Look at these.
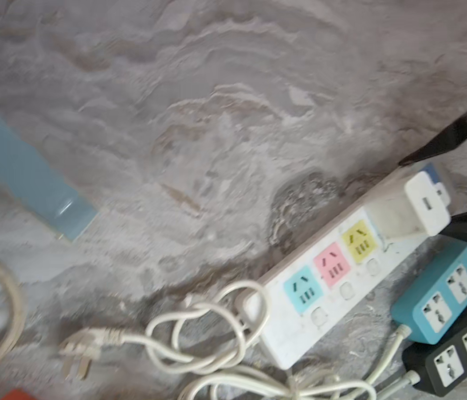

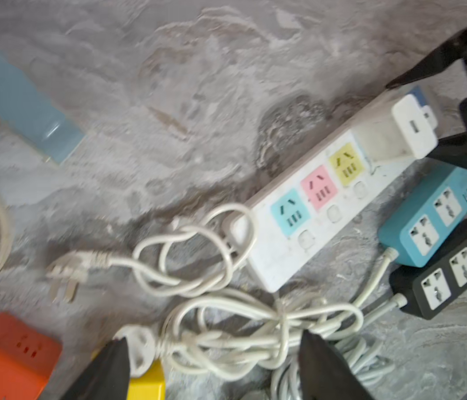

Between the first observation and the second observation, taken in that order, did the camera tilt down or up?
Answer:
down
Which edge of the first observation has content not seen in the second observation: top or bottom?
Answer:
top
